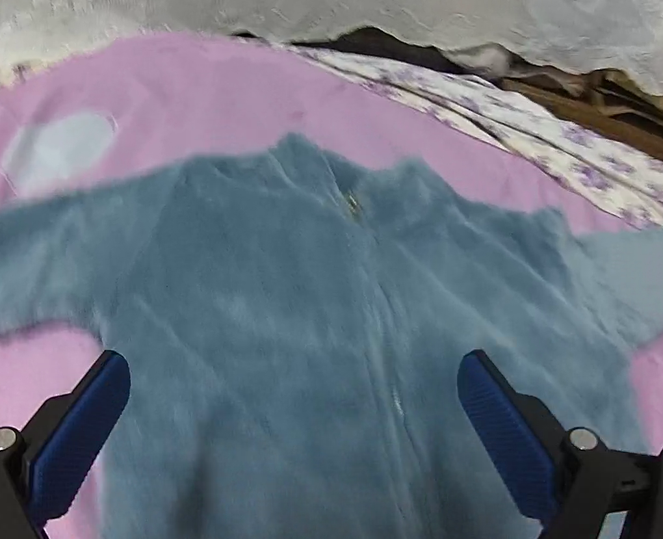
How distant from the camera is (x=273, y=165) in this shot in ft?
1.038

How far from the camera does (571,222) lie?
36.5 cm

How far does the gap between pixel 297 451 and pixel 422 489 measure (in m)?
0.068

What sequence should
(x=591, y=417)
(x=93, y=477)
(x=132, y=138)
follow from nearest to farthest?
1. (x=93, y=477)
2. (x=591, y=417)
3. (x=132, y=138)

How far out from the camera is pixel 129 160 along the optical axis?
0.357 meters

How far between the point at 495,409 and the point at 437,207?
25.9cm

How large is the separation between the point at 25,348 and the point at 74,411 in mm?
188

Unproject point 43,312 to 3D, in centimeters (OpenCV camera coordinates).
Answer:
(-18.8, 3.2, 21.4)

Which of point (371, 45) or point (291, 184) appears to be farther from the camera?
point (371, 45)

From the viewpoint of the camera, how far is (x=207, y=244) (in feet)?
0.861

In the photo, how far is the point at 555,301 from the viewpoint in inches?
10.34

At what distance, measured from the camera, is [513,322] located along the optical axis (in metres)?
0.253

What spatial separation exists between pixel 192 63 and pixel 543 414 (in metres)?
0.600

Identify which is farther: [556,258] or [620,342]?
[556,258]

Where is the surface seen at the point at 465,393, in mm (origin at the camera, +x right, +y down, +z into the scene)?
(41, 37, 112)

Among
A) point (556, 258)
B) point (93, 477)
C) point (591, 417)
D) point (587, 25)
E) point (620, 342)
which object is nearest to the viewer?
point (93, 477)

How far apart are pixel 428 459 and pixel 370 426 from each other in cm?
3.7

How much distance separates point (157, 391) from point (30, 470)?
0.477ft

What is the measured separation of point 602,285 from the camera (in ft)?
0.954

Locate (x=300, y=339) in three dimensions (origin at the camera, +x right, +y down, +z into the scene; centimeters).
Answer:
(-1.8, 4.1, 23.2)

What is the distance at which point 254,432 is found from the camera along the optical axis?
0.625ft

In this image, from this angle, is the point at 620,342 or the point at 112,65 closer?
the point at 620,342

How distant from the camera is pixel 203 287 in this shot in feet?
0.783
